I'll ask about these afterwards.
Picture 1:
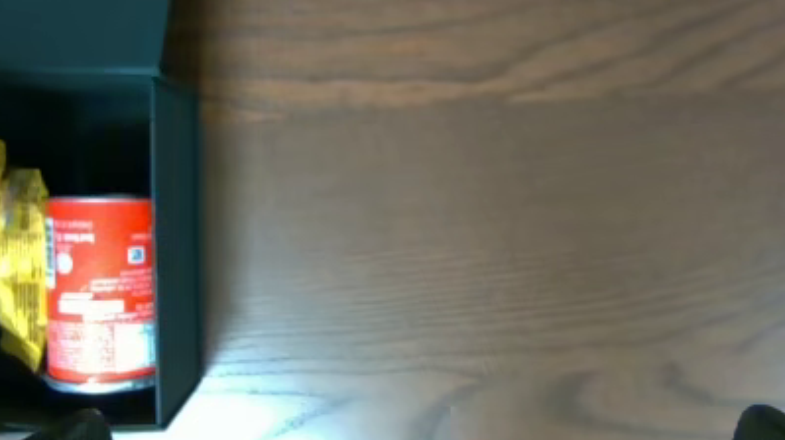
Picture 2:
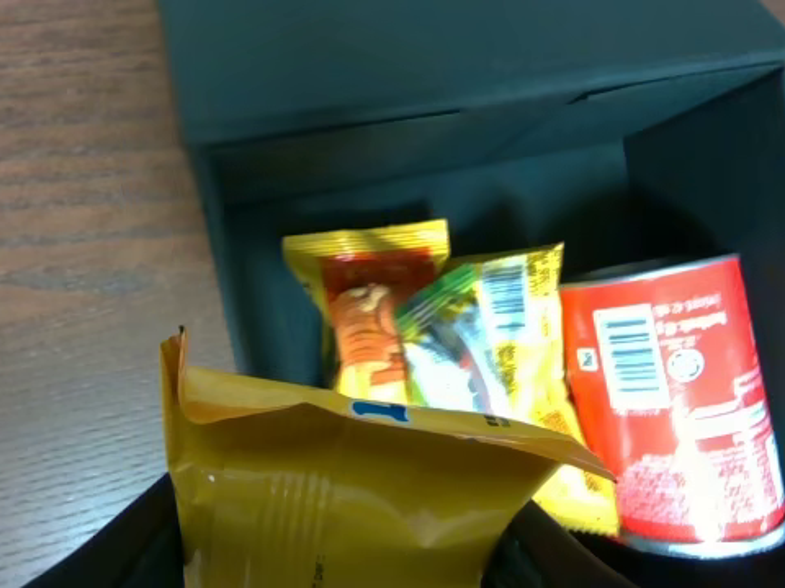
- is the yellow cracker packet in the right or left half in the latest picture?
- Right.
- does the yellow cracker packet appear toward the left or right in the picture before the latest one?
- Left.
